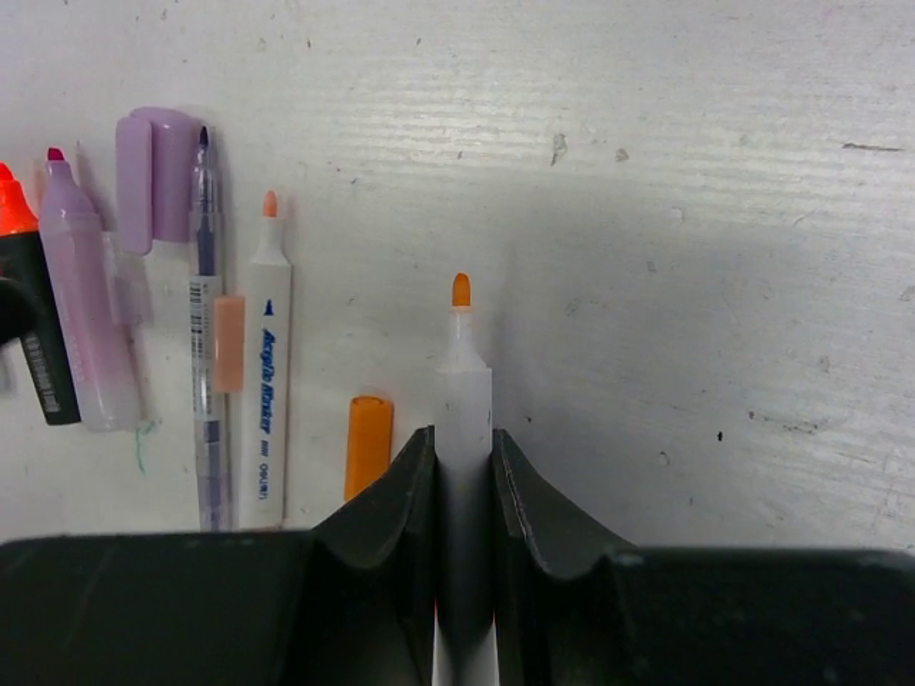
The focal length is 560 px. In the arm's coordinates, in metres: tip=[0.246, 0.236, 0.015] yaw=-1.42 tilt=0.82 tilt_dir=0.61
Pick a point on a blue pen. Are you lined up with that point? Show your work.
Blue pen: at (215, 489)
Going straight down, the gripper lands at: (472, 414)
Offset right in the image ≈ -0.094 m
Offset up in the image ≈ -0.036 m
Image right, in the arm's axes = (cos(yaw), sin(yaw)) = (cos(-1.42), sin(-1.42)) = (0.150, -0.989)
Image up, in the arm's axes = (-sin(yaw), cos(yaw)) = (0.989, 0.150)
Move = offset right × image right + offset up × image up = -0.094 × (0.150, -0.989) + (-0.036) × (0.989, 0.150) = (-0.050, 0.088) m
Target = tip + move = (0.246, 0.236) + (-0.050, 0.088) = (0.196, 0.324) m
Distance to move = √((-0.050)² + 0.088²) = 0.101 m
Lined up (within 0.02 m)? 0.101 ≥ 0.02, so no
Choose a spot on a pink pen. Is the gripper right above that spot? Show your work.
Pink pen: at (67, 222)
Going straight down, the gripper lands at: (472, 414)
Offset right in the image ≈ -0.147 m
Offset up in the image ≈ 0.055 m
Image right, in the arm's axes = (cos(yaw), sin(yaw)) = (cos(-1.42), sin(-1.42)) = (0.150, -0.989)
Image up, in the arm's axes = (-sin(yaw), cos(yaw)) = (0.989, 0.150)
Move = offset right × image right + offset up × image up = -0.147 × (0.150, -0.989) + 0.055 × (0.989, 0.150) = (0.032, 0.154) m
Target = tip + move = (0.246, 0.236) + (0.032, 0.154) = (0.278, 0.390) m
Distance to move = √(0.032² + 0.154²) = 0.157 m
Lined up (within 0.02 m)? 0.157 ≥ 0.02, so no
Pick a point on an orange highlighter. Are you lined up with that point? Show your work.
Orange highlighter: at (23, 265)
Going straight down, the gripper lands at: (472, 414)
Offset right in the image ≈ -0.172 m
Offset up in the image ≈ 0.040 m
Image right, in the arm's axes = (cos(yaw), sin(yaw)) = (cos(-1.42), sin(-1.42)) = (0.150, -0.989)
Image up, in the arm's axes = (-sin(yaw), cos(yaw)) = (0.989, 0.150)
Move = offset right × image right + offset up × image up = -0.172 × (0.150, -0.989) + 0.040 × (0.989, 0.150) = (0.014, 0.176) m
Target = tip + move = (0.246, 0.236) + (0.014, 0.176) = (0.260, 0.412) m
Distance to move = √(0.014² + 0.176²) = 0.177 m
Lined up (within 0.02 m)? 0.177 ≥ 0.02, so no
